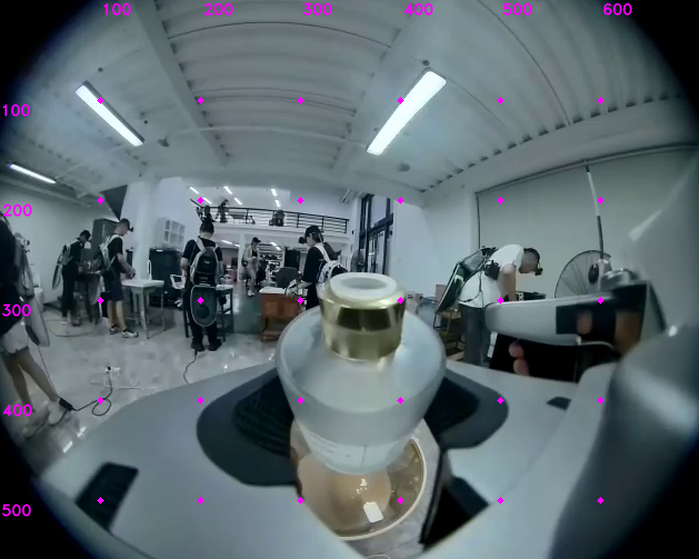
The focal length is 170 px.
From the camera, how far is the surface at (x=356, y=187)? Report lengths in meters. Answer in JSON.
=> {"result_m": 2.72}
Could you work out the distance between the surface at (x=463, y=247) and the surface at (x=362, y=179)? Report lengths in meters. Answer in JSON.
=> {"result_m": 2.04}
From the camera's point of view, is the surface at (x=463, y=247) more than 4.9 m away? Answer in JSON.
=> {"result": false}
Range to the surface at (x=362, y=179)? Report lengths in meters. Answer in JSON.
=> {"result_m": 2.69}
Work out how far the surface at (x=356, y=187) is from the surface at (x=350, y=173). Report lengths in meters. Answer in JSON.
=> {"result_m": 0.25}
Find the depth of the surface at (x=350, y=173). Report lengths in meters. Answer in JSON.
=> {"result_m": 2.61}
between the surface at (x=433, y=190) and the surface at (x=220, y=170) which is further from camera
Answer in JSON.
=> {"result": "surface at (x=433, y=190)"}
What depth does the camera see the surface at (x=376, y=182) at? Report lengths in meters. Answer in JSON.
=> {"result_m": 2.76}
